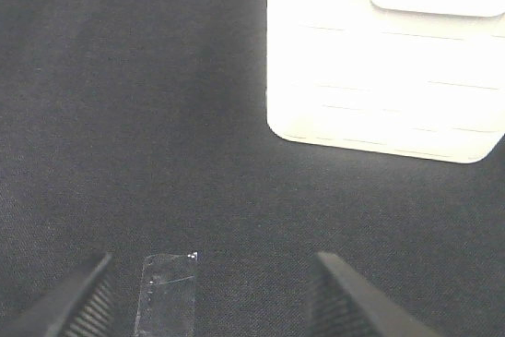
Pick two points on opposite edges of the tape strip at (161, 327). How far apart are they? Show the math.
Real size: about 4.5 cm
Edge pixels: (135, 326), (194, 330)
Apparent size = sqrt((194 - 135)^2 + (330 - 326)^2) = 59 px
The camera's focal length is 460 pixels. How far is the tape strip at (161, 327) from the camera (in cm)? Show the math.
Depth = focal length * real size / apparent size = 460 * 4.5 / 59 = 35.1 cm
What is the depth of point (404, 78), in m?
0.371
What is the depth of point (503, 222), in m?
0.402
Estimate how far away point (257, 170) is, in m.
0.441
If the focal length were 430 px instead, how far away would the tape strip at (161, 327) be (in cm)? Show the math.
Depth = focal length * real size / apparent size = 430 * 4.5 / 59 = 32.8 cm
